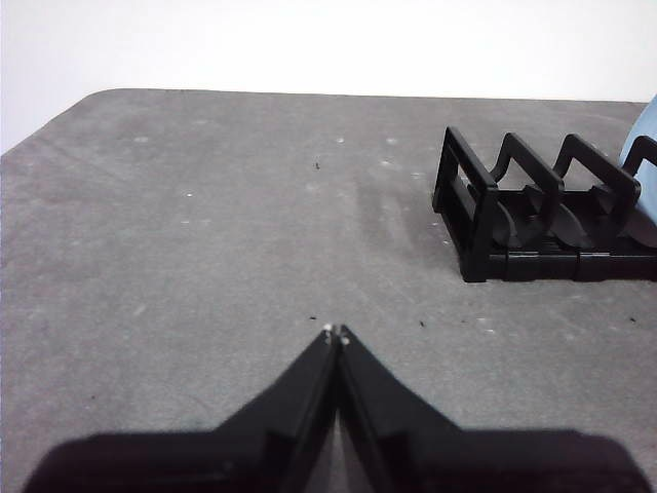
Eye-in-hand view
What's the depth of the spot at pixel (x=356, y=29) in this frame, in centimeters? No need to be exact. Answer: 73 cm
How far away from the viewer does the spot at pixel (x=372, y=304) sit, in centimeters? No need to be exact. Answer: 33 cm
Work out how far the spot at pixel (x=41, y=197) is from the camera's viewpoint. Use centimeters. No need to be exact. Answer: 44 cm
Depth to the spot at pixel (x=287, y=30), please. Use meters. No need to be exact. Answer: 0.73 m
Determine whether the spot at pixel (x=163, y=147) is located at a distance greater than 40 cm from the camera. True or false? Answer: True
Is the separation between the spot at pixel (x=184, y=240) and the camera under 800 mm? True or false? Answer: True
